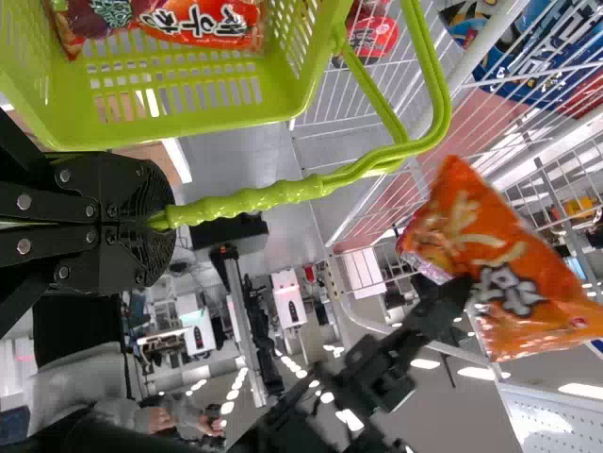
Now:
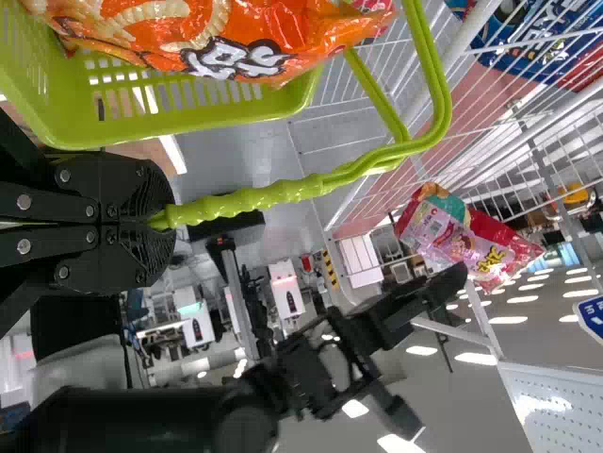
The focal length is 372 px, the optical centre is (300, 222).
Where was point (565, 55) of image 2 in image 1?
[565, 84]
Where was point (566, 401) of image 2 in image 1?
[566, 426]
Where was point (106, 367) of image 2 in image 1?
[107, 375]
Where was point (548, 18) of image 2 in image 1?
[547, 49]
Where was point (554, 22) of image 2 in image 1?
[554, 53]
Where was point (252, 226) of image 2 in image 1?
[255, 235]
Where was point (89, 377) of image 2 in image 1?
[89, 384]
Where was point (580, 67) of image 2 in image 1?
[580, 95]
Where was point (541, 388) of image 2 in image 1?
[541, 411]
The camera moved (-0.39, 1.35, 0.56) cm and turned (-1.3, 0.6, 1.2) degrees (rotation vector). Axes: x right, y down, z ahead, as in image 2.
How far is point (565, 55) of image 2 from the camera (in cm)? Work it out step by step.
Match in image 1: (565, 84)
Lens distortion: small
With the camera's turn undone = (565, 84) rotated by (1.3, -0.6, -1.2) degrees = (558, 70)
Shift in y = 70 - 55 = 15 px
Pixels from centre = 70 - 222 = -152 px
Depth = (focal length · move down - pixels from centre · move ahead) / shift = (372 · 1.35 - (-152) · 0.56) / 15 = (502.2 - (-85.12)) / 15 = 587.32 / 15 = 39.2 cm
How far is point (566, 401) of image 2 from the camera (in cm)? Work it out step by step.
Match in image 1: (566, 426)
Lens distortion: small
With the camera's turn undone = (566, 426) rotated by (1.3, -0.6, -1.2) degrees = (561, 408)
Shift in y = 408 - 401 = 7 px, too small to triangulate
Estimated depth ≈ 55.5 cm
